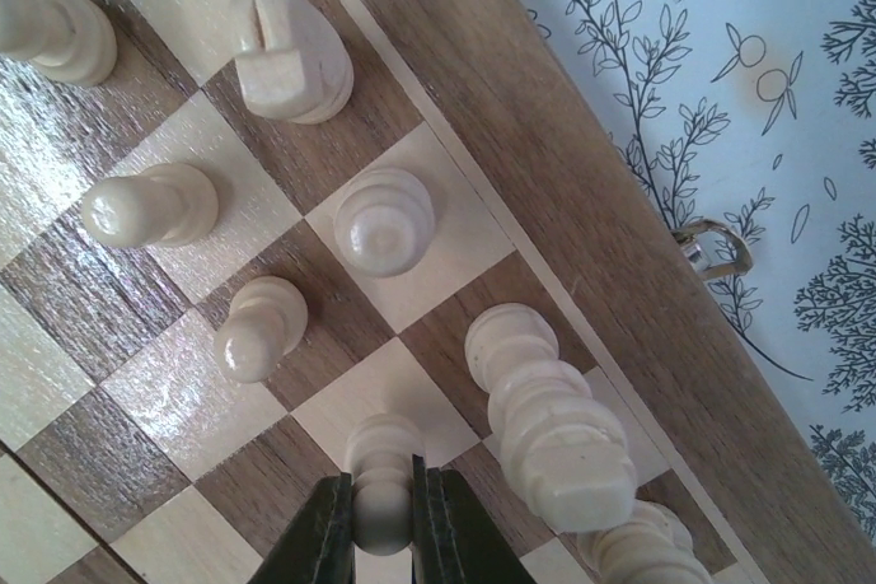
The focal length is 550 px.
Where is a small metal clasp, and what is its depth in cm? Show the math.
Pixel: (735, 267)
Endpoints: (698, 221), (731, 274)
Size in pixels = √((731 - 698)² + (274 - 221)²) = 62 px
Physical size ≈ 1.4 cm
Distance from the camera = focal length · physical size / size in pixels = 550 · 1.4 / 62 = 12.4 cm
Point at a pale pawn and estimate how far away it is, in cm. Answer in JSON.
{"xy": [263, 330], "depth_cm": 8.9}
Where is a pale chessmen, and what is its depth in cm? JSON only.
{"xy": [54, 34], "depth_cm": 8.6}
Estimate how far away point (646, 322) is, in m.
0.111
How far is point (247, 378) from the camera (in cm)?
9.0
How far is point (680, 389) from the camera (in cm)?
11.5
